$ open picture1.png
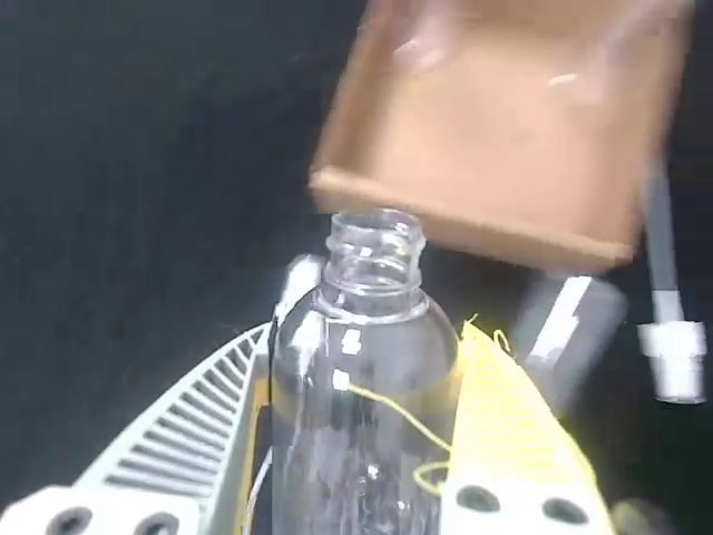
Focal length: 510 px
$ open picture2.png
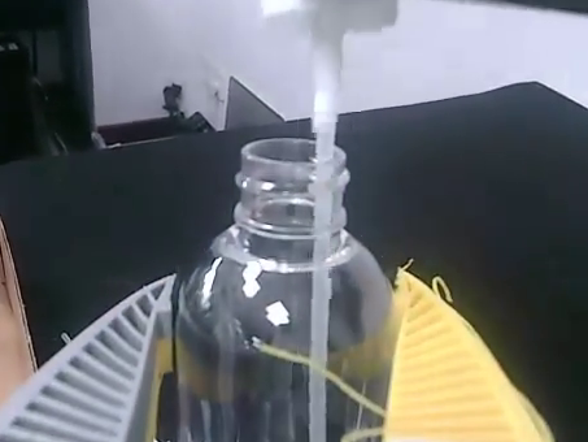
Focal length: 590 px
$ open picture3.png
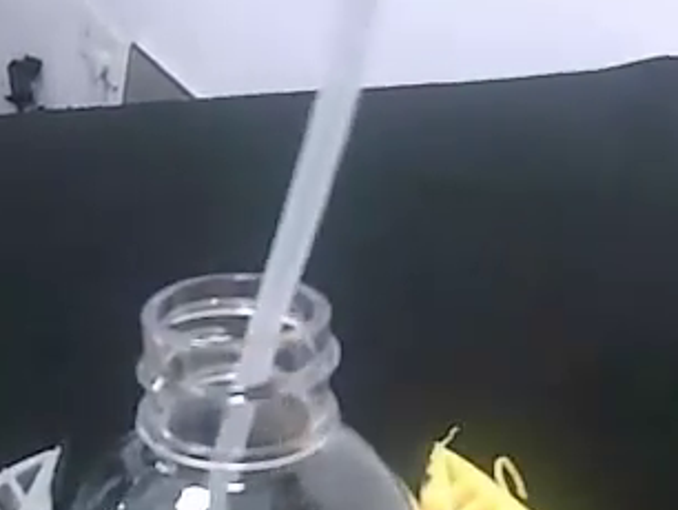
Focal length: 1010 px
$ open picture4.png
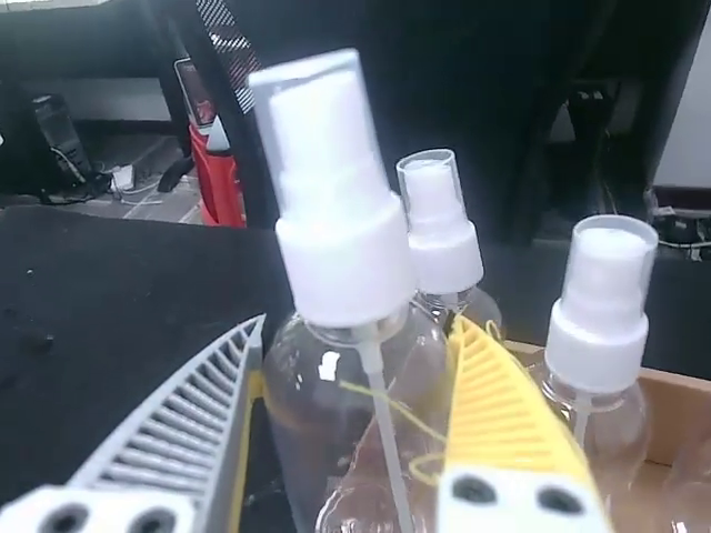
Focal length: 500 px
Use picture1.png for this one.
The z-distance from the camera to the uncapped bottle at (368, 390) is 11.1 centimeters.
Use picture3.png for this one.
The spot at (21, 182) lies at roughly 46.9 centimeters from the camera.
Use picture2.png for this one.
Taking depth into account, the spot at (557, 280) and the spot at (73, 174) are 39.6 centimeters apart.
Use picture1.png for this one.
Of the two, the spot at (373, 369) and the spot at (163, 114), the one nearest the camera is the spot at (373, 369).
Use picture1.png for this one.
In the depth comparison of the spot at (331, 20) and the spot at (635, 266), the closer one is the spot at (635, 266).
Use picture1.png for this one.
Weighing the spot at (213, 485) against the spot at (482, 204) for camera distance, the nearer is the spot at (213, 485).
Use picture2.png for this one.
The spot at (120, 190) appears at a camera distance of 48.6 centimeters.
